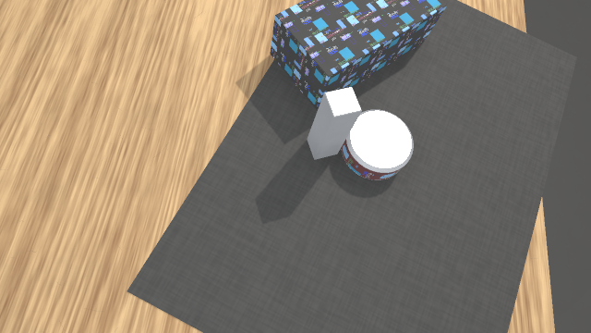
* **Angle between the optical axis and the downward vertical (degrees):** 23°
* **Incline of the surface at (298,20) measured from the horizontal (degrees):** 0°
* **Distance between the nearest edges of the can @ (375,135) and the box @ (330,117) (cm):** 0.5 centimeters
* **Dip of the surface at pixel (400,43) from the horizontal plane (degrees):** 90°
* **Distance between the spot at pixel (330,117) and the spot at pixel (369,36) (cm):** 14.4 centimeters
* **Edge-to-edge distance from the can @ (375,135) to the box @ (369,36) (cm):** 4.4 centimeters
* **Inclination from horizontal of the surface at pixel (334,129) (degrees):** 90°
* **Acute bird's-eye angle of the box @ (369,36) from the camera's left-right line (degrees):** 37°
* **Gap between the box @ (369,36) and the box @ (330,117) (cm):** 3.7 centimeters
